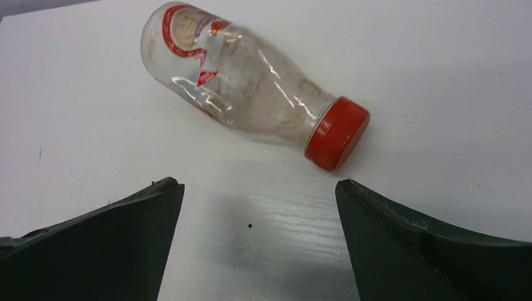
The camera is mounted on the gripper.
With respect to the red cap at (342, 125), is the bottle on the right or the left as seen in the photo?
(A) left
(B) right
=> (A) left
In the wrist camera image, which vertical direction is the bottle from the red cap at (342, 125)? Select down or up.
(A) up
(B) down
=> (A) up
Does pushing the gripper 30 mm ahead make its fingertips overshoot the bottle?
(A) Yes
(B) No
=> (B) No
